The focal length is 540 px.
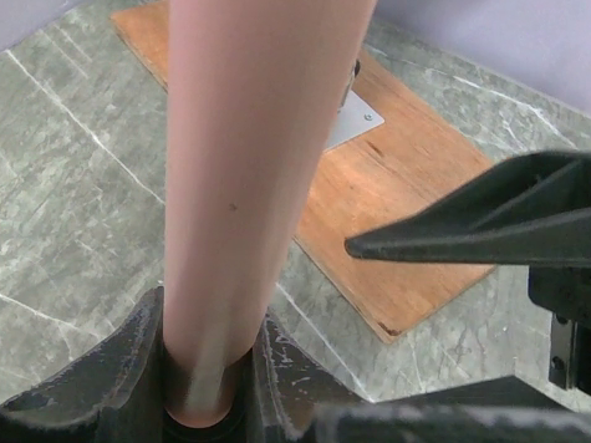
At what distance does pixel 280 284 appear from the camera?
1.385 ft

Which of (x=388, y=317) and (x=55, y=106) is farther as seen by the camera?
(x=55, y=106)

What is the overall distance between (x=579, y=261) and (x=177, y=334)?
0.116m

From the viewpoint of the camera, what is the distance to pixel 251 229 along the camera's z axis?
70 mm

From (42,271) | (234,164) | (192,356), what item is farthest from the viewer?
(42,271)

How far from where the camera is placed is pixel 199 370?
0.103 metres

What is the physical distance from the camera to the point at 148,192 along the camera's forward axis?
447 millimetres

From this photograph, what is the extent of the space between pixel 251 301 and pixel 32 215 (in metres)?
0.379

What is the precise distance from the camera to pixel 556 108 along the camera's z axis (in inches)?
25.34

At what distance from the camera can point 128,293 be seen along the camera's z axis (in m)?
0.387

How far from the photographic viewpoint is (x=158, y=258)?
0.411m

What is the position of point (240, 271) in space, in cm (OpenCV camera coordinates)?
(-0.8, 0.7, 7.8)

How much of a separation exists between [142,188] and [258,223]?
1.311 ft

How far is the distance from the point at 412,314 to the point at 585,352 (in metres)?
0.208

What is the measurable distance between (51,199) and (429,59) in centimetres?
45.5

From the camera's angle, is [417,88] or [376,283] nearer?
[376,283]

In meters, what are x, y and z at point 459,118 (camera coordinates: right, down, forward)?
(0.171, -0.108, 0.593)

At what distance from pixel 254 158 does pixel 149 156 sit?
17.05 inches

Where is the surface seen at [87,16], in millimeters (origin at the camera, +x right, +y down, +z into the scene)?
(-226, -223, 568)

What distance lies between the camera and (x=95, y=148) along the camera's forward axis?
46.3 centimetres

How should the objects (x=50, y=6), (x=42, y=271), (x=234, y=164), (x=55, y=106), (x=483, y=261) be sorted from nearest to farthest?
(x=234, y=164)
(x=483, y=261)
(x=42, y=271)
(x=55, y=106)
(x=50, y=6)

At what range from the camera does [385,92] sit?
57.1 centimetres

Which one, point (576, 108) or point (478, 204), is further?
point (576, 108)
